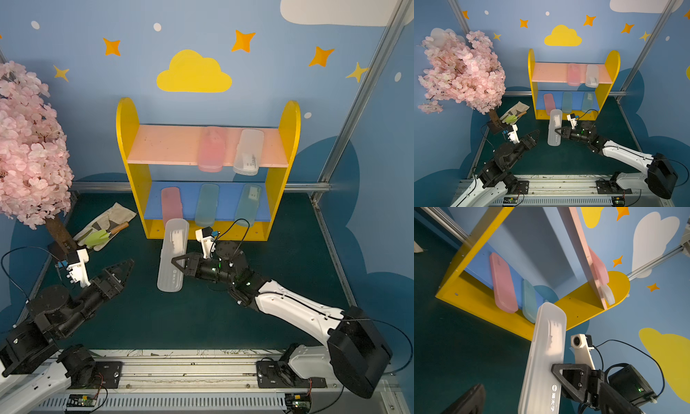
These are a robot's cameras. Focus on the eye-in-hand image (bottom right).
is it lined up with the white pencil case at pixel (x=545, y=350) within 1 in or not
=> no
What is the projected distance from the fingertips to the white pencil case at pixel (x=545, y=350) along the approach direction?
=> roughly 4.5 in
